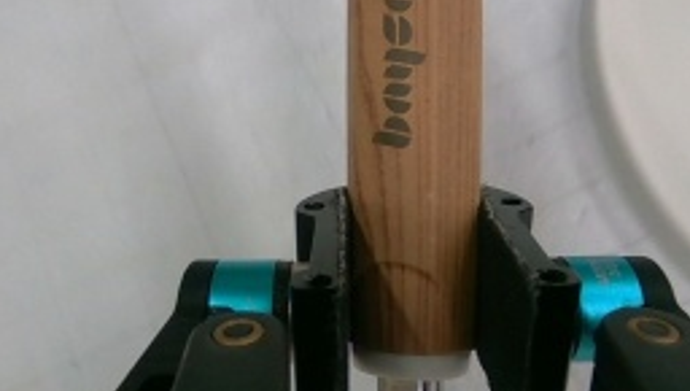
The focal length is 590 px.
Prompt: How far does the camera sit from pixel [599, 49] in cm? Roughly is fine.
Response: Pixel [599, 49] appears at a camera distance of 17 centimetres.

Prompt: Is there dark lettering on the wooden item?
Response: Yes, there is.

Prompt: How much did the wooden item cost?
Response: I can't tell its price from the photo.

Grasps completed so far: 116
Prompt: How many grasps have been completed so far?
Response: 116 grasps

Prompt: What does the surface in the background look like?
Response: A pale grey-white surface

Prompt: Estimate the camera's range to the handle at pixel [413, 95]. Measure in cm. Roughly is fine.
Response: The depth of the handle at pixel [413, 95] is 9 centimetres.

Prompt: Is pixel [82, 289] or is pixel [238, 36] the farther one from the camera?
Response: Between pixel [82, 289] and pixel [238, 36], the greater distance from the camera belongs to pixel [238, 36].

